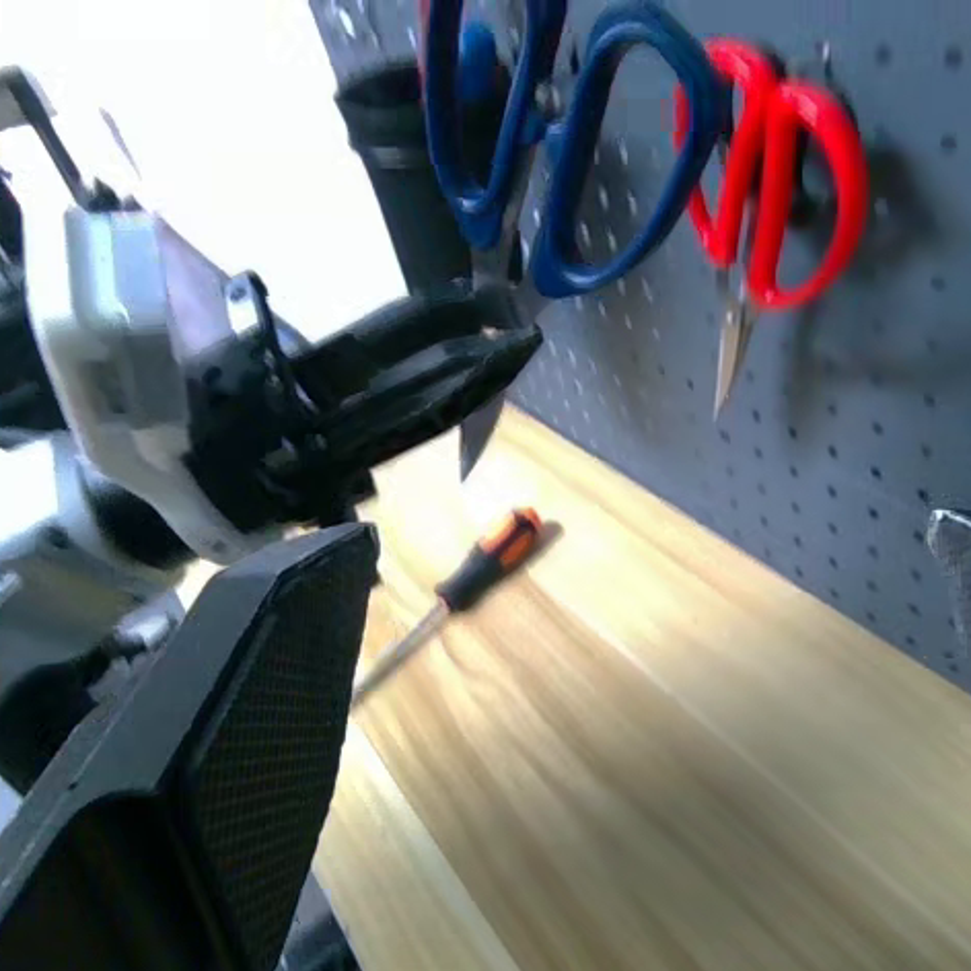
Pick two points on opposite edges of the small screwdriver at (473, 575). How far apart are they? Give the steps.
Real size ≈ 14.3 cm
Endpoints: (366, 671), (537, 520)
Apparent size = √((537 - 366)² + (671 - 520)²) = 228 px
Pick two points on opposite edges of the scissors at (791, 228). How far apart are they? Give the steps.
Real size ≈ 6.2 cm
Endpoints: (696, 228), (862, 228)
Apparent size = 862 - 696 = 166 px
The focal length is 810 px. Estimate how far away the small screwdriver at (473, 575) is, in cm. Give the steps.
Distance from the camera = focal length · real size / apparent size = 810 · 14.3 / 228 = 50.8 cm
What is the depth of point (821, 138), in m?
0.257
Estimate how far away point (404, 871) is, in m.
0.391
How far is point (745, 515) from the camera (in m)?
0.488
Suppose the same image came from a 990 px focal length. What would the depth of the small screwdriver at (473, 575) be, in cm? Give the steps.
Distance from the camera = focal length · real size / apparent size = 990 · 14.3 / 228 = 62.1 cm
